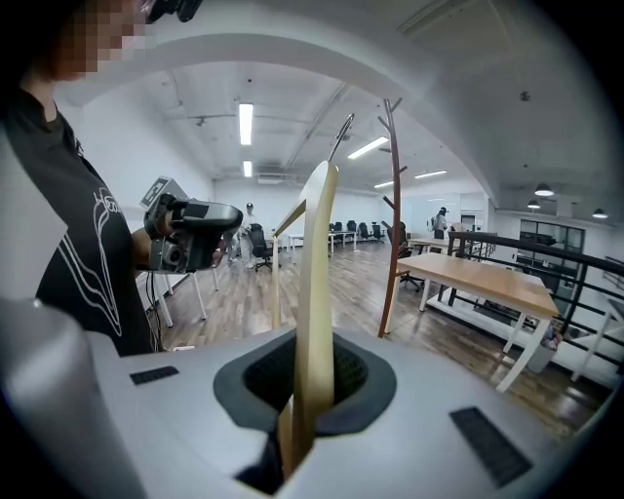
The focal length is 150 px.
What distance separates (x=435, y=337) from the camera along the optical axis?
104.8 cm

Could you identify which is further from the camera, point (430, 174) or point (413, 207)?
point (413, 207)

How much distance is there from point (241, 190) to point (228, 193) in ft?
1.621

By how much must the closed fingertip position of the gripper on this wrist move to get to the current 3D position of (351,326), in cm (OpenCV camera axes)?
(42.3, 72.9, 130.7)

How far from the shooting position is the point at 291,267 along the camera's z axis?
359.4 centimetres

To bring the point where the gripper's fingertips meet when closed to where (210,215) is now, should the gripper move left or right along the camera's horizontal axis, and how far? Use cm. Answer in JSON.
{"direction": "left", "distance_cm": 13.6}

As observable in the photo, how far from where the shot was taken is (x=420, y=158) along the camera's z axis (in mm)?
4156

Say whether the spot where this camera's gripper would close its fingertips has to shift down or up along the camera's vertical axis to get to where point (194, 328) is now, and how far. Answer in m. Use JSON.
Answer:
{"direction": "down", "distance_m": 0.817}

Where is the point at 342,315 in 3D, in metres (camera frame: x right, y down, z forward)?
(0.363, 0.750, 1.621)

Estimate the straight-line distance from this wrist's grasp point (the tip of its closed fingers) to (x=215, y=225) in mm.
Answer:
176

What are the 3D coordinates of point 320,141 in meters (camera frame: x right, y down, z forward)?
(0.248, -3.123, 3.641)

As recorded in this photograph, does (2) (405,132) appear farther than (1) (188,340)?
Yes

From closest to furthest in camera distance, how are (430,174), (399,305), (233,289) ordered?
1. (399,305)
2. (233,289)
3. (430,174)

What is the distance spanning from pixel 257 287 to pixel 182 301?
125.9cm

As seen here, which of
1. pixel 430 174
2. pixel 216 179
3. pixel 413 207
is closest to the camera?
pixel 430 174

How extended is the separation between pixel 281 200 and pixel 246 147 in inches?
97.22

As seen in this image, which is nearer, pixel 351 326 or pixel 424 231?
pixel 351 326

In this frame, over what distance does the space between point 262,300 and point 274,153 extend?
13.855ft

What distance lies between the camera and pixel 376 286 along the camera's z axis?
7.723 ft

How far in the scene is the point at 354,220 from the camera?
671.9 cm

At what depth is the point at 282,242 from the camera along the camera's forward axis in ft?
18.447

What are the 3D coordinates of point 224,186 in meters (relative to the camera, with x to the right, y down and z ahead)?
(-3.287, -2.444, 4.856)

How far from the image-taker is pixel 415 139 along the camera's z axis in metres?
3.107

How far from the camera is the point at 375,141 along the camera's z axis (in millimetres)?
2483

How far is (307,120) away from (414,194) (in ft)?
17.485

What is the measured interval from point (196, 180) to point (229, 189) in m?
1.793

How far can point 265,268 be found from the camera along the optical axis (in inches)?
139.31
